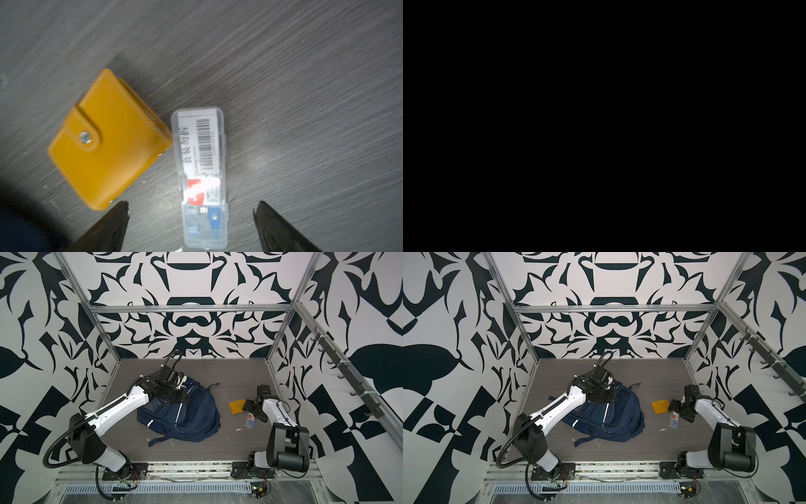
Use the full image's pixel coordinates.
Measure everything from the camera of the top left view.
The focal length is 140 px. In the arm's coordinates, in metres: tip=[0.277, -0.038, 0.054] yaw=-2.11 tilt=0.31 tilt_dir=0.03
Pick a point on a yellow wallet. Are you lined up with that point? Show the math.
Yellow wallet: at (104, 140)
Going straight down, the gripper lands at: (198, 181)
Gap right in the picture ≈ -0.081 m
Gap up in the picture ≈ 0.033 m
Picture right, in the arm's axes = (cos(yaw), sin(yaw)) = (cos(-2.11), sin(-2.11)) = (-0.513, -0.858)
Picture up, in the arm's axes = (-sin(yaw), cos(yaw)) = (0.858, -0.513)
Move = gap right * picture right + gap up * picture up = -0.081 * (-0.513, -0.858) + 0.033 * (0.858, -0.513) = (0.070, 0.053) m
New position = tip + move = (0.277, -0.038) + (0.070, 0.053) = (0.347, 0.015) m
Distance to move = sqrt(0.070^2 + 0.053^2) = 0.088 m
Lined up (within 0.02 m)? 0.088 >= 0.02, so no
